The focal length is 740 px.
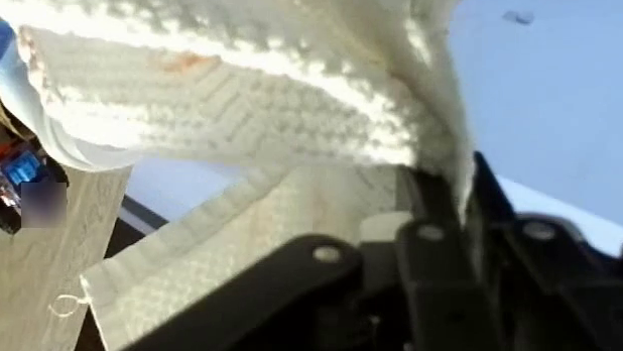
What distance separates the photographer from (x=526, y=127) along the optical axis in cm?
266.6

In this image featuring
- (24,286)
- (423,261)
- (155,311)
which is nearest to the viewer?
(423,261)

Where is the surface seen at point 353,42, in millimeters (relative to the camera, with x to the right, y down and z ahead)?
(9, -28, 153)

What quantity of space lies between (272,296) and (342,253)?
0.054ft

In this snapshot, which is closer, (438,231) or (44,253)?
(438,231)

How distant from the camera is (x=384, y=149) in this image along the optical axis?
0.514 feet

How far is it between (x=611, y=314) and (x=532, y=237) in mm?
29

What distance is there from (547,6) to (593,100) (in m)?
0.60

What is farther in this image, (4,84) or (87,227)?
(87,227)

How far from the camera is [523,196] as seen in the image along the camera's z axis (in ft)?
8.12

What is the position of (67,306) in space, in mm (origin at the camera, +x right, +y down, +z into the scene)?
(-195, 103, 600)

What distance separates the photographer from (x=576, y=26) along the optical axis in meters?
2.97

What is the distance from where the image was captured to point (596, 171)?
2484 millimetres

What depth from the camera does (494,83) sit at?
2.84m

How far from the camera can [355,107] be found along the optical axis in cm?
15.4

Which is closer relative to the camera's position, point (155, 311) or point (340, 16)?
point (340, 16)

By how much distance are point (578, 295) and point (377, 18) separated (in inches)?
2.82

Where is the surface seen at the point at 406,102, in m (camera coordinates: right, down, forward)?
(0.019, -0.015, 0.150)

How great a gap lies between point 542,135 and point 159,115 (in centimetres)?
260.9

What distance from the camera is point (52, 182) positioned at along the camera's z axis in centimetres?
47.5

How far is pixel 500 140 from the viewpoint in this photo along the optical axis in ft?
8.71

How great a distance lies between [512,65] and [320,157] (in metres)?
2.87

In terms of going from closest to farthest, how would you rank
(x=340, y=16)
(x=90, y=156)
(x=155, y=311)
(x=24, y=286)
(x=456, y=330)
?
(x=456, y=330) < (x=340, y=16) < (x=155, y=311) < (x=90, y=156) < (x=24, y=286)
